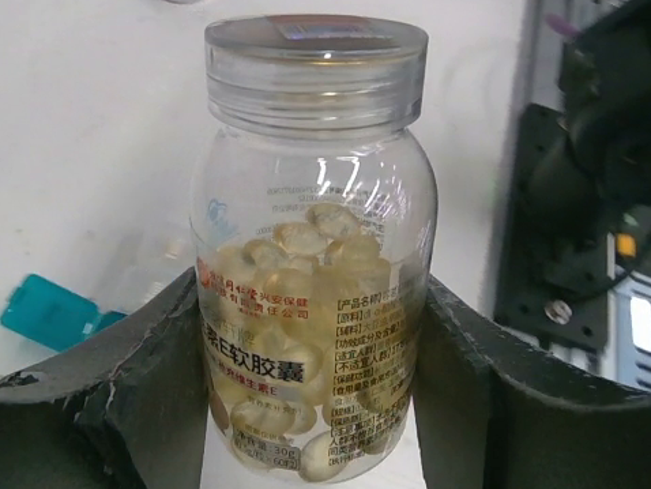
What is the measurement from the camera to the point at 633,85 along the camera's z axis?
25.1 cm

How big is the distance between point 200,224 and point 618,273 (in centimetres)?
30.7

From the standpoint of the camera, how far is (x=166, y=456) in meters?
0.097

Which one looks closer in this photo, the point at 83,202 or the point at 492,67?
the point at 83,202

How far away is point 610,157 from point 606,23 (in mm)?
75

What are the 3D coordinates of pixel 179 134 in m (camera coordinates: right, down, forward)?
(-0.101, -0.076, 0.361)

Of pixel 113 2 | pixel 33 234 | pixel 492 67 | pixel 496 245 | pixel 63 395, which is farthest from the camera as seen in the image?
pixel 492 67

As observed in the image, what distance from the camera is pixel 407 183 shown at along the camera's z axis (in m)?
0.095

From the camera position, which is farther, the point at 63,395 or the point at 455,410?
the point at 455,410

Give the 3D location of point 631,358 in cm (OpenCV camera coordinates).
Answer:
(18.9, 7.0, 33.5)

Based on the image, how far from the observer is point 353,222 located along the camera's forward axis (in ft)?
0.295

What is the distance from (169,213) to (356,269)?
0.847 ft

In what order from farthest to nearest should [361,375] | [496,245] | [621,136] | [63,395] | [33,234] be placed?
[496,245], [33,234], [621,136], [361,375], [63,395]

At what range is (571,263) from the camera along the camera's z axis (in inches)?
13.79

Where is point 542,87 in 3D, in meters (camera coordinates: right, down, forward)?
(0.184, -0.133, 0.449)

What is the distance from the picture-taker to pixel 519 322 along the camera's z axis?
326mm

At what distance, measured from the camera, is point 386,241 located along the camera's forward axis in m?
0.095

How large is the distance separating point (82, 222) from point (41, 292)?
0.072 metres

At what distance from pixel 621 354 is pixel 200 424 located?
0.989ft

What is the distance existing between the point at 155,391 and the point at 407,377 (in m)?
0.057

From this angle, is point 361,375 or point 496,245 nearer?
point 361,375

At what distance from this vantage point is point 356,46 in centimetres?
8.1

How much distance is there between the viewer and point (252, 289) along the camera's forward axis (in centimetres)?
9.5
